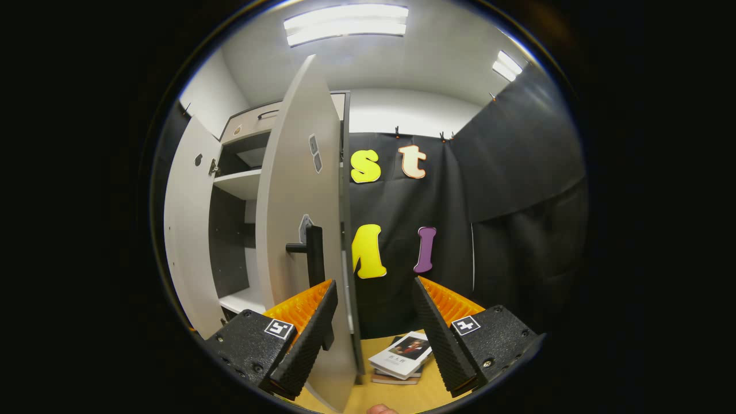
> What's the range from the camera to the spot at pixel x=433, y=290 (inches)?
Maybe 4.7 inches.
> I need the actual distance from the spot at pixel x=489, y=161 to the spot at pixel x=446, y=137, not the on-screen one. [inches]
roughly 17.1 inches
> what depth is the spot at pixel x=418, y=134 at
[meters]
That's 0.952 meters.
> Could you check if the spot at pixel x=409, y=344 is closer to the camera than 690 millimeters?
Yes.
